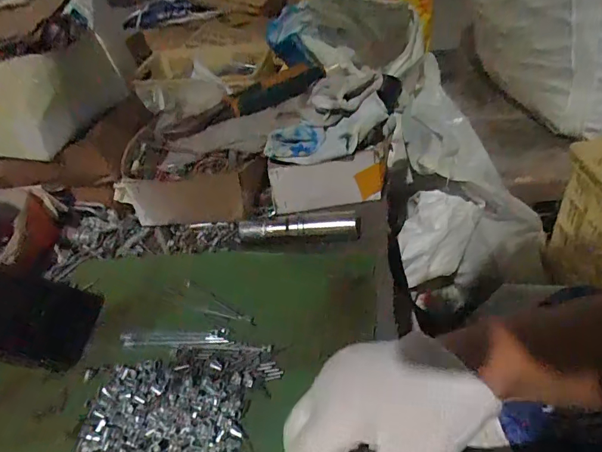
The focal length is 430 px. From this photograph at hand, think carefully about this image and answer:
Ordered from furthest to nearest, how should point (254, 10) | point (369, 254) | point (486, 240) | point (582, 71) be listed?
point (254, 10) → point (582, 71) → point (486, 240) → point (369, 254)

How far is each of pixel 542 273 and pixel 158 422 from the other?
736 millimetres

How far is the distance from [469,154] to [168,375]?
55.6 cm

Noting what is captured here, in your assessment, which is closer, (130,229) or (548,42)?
(130,229)

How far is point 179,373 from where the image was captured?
0.333 metres

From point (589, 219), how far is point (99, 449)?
0.783 m

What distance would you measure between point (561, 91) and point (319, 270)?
104.4 cm

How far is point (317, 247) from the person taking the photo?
43.6 cm

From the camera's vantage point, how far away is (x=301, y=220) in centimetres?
43.7

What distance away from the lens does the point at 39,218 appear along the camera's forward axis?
1.513ft

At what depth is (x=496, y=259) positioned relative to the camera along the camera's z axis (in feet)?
2.571

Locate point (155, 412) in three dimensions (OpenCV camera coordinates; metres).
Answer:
(-0.104, 0.134, 0.310)

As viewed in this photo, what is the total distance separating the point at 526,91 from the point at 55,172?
1.141 meters

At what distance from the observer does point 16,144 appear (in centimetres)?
41.3

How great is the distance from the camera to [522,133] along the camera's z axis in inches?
48.90

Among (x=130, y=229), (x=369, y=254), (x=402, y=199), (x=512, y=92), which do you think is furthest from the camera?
(x=512, y=92)

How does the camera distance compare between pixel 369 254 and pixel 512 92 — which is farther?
pixel 512 92

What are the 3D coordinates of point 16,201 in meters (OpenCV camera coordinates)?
(-0.310, -0.027, 0.472)

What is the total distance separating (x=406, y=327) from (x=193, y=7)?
161.1 cm

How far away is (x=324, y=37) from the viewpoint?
2.867 feet

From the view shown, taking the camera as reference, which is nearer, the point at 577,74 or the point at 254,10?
the point at 577,74

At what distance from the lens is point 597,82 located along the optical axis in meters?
1.023

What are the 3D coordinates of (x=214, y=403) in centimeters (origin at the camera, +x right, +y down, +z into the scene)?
(-6.2, 12.8, 31.1)
